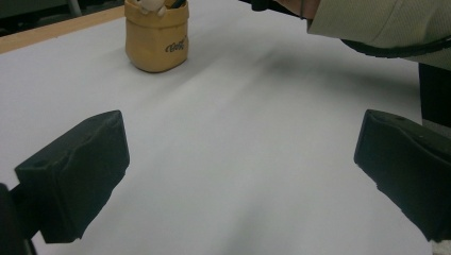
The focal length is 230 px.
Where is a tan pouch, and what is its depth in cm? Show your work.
Pixel: (156, 43)
Edge pixels: (127, 36), (187, 36)
Size in pixels = 187 - 127 = 60 px
Real size ~ 7.4 cm
Distance from the camera = focal length * real size / size in pixels = 230 * 7.4 / 60 = 28.4 cm
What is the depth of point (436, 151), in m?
0.060
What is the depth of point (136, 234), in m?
0.161
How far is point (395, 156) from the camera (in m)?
0.071
